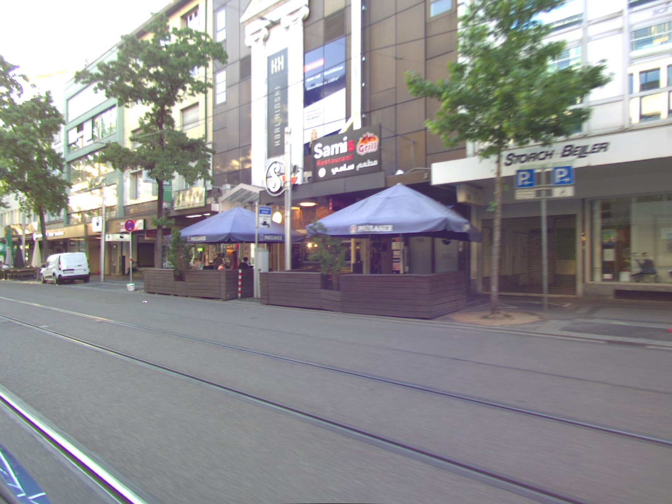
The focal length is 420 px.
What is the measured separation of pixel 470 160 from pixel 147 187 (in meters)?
24.0

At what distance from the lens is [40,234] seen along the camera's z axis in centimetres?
3528

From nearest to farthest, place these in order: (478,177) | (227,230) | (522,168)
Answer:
(522,168) → (478,177) → (227,230)

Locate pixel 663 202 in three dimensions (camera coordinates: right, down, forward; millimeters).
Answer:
(9034, -1338, 11563)

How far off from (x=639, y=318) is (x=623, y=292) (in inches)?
131

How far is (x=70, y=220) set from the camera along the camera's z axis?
125 ft

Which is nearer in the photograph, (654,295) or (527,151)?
(527,151)

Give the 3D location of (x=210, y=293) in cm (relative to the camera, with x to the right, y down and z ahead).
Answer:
(-439, 140, 1460)

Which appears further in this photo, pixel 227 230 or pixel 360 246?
pixel 360 246

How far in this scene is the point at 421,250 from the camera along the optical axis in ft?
51.5

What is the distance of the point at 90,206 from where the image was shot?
34.5 meters

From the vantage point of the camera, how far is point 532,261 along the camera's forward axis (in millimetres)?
18526

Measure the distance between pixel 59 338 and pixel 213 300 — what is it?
21.4 feet

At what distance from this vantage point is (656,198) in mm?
12803

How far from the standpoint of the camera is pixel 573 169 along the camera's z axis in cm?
936

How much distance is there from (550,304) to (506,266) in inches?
198

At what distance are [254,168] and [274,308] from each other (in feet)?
35.7

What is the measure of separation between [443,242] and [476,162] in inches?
176

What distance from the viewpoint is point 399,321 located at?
9512 mm

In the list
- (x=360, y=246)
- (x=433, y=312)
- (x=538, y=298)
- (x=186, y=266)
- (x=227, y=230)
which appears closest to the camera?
(x=433, y=312)

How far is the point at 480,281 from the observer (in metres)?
13.9

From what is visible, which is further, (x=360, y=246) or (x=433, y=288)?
(x=360, y=246)

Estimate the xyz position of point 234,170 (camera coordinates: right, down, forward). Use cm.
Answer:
(-546, -425, 2248)
